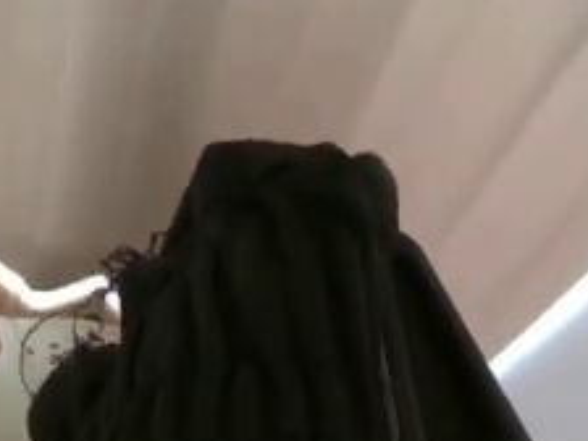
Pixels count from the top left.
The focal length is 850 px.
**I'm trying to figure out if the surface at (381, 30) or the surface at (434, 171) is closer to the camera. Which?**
the surface at (381, 30)

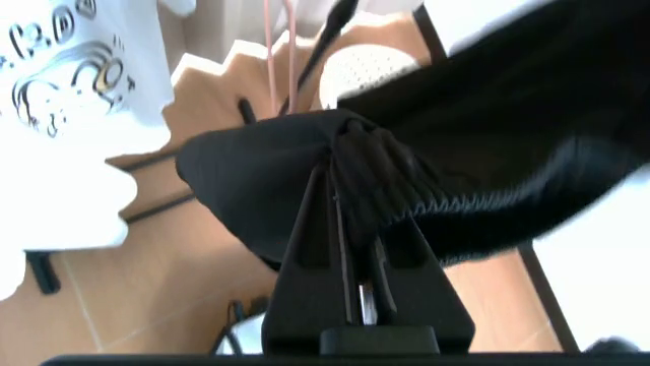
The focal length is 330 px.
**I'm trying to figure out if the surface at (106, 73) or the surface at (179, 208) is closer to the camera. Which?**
the surface at (106, 73)

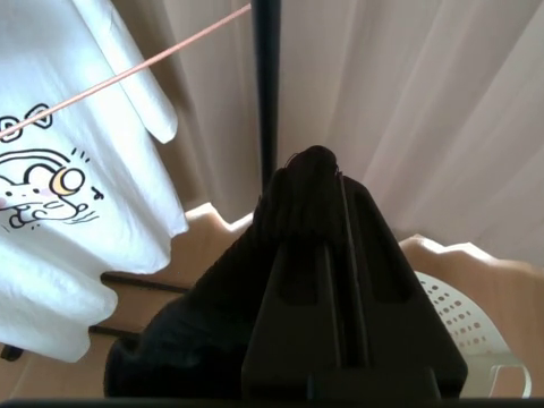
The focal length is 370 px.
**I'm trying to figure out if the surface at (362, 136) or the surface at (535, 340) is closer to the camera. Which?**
the surface at (362, 136)

